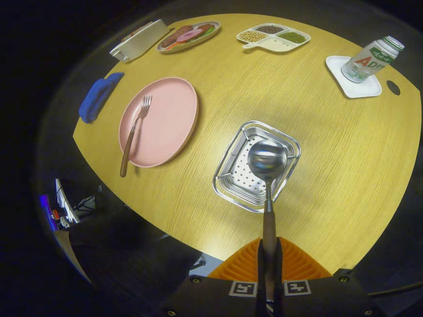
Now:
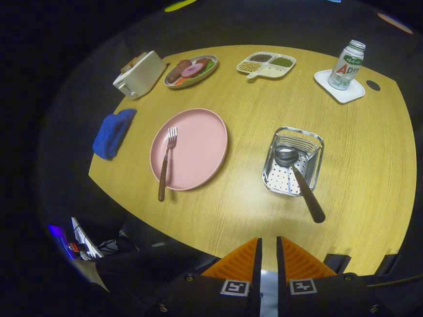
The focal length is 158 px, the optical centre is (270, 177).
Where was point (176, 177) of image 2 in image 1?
[141, 150]
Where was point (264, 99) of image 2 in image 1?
[256, 73]
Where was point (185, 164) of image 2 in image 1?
[151, 137]
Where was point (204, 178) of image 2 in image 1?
[167, 156]
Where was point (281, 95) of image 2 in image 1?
[279, 71]
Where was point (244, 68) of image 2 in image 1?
[244, 37]
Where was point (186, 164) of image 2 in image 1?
[152, 137]
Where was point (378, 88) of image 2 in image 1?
[397, 93]
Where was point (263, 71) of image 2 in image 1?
[265, 43]
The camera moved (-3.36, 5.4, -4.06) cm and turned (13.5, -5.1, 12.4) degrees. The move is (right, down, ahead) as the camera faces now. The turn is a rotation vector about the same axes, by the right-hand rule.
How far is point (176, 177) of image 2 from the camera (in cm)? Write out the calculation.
Match in image 1: (141, 150)
Lens distortion: too large to triangulate
Estimated depth ≈ 30.0 cm
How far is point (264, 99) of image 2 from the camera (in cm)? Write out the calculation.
Match in image 1: (256, 73)
Lens distortion: too large to triangulate
Estimated depth ≈ 35.0 cm
